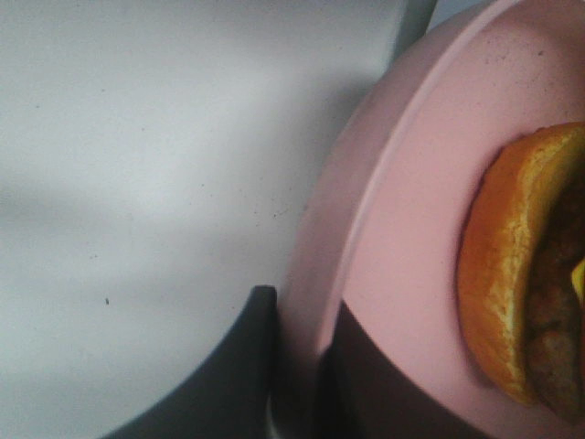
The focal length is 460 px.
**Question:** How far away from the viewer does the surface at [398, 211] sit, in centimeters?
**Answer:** 13.9 cm

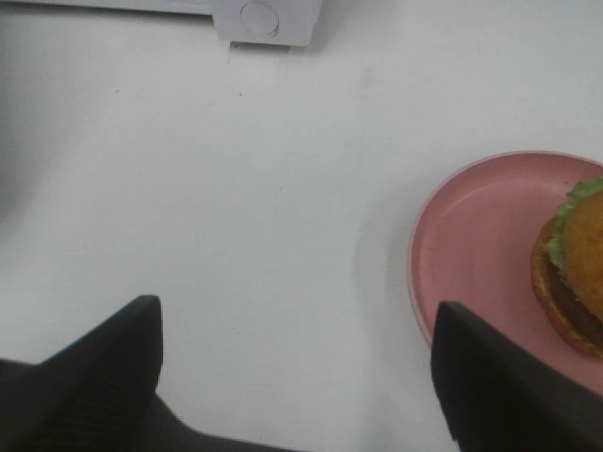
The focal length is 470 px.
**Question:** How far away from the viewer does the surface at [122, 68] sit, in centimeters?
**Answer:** 47.4 cm

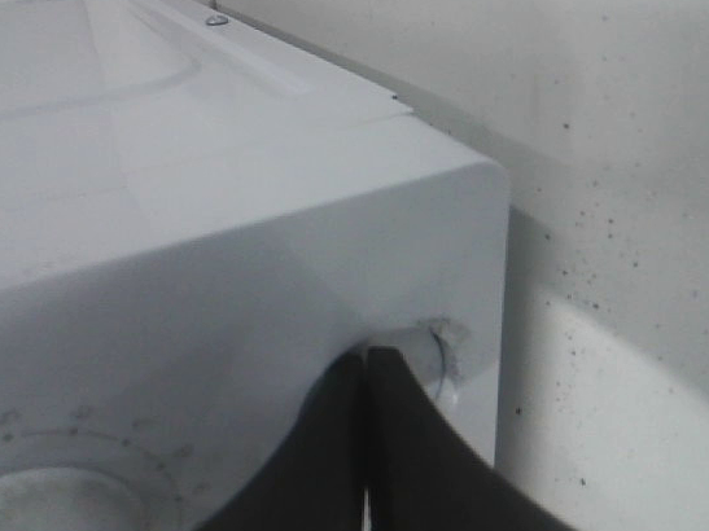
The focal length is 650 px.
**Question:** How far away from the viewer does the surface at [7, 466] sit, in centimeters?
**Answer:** 9.1 cm

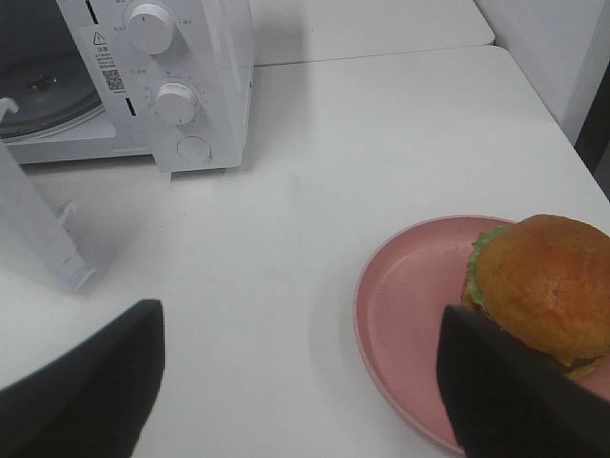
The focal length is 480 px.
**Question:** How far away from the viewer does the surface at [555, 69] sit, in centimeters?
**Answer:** 55.2 cm

